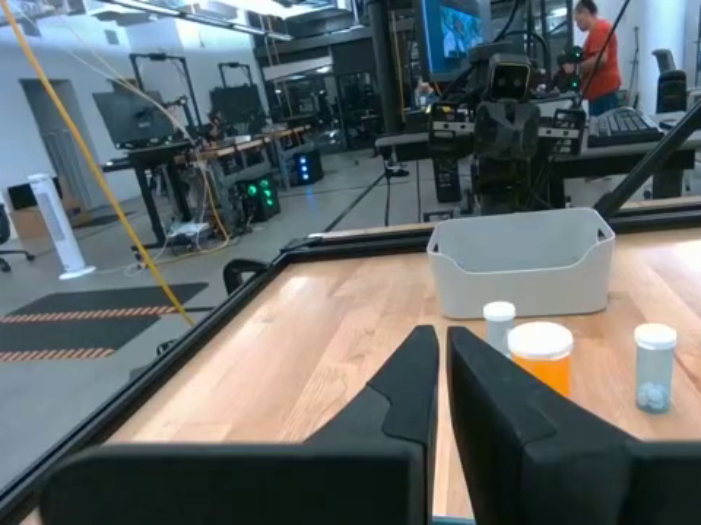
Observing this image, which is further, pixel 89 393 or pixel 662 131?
pixel 89 393

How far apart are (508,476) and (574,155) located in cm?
57.6

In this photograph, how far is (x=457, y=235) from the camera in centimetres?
60.1

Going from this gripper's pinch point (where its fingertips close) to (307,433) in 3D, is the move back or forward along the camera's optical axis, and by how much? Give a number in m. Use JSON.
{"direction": "forward", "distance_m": 0.275}

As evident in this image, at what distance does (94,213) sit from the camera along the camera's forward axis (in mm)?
6257

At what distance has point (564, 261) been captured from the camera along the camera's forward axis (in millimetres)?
576

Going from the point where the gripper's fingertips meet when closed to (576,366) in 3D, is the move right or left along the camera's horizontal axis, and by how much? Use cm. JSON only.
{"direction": "right", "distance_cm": 17.4}

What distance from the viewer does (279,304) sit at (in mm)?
660

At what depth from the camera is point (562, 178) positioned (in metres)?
1.045

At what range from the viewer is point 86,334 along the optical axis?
3074 millimetres

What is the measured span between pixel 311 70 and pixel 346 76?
39.8 centimetres

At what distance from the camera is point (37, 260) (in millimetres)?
5307

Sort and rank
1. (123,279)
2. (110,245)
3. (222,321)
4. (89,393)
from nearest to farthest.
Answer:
(222,321) < (89,393) < (123,279) < (110,245)

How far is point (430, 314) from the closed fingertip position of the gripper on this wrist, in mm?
444

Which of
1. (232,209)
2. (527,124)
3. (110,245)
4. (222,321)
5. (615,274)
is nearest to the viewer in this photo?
(527,124)

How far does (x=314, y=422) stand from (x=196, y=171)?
468.6 centimetres

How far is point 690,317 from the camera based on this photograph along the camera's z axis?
1.403 ft

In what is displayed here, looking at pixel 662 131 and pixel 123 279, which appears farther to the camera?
pixel 123 279

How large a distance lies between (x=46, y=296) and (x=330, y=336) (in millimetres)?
4232

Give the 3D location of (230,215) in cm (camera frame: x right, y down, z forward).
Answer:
(-119.1, -47.4, 489.0)

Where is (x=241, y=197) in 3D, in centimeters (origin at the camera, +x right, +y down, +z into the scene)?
(-110.8, -67.0, 503.2)

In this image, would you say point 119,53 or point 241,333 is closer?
point 241,333

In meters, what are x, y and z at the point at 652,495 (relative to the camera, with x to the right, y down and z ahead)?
(0.023, 0.018, 0.033)

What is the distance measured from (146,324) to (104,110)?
2083 millimetres

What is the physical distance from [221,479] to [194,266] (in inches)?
167.74

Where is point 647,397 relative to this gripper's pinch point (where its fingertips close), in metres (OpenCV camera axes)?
(0.193, 0.078, 0.211)

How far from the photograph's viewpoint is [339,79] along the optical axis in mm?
5312
